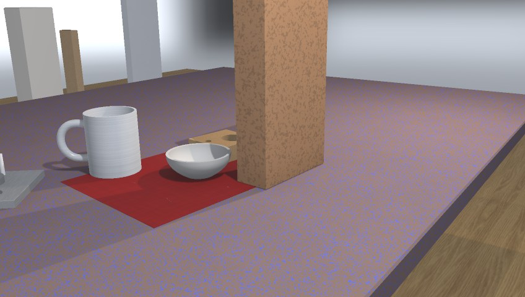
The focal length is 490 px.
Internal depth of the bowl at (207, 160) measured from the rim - 26mm
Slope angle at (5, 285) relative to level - 0 deg
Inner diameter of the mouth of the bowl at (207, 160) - 77mm
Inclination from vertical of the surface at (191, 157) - 39 deg
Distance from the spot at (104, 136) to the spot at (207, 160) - 138mm
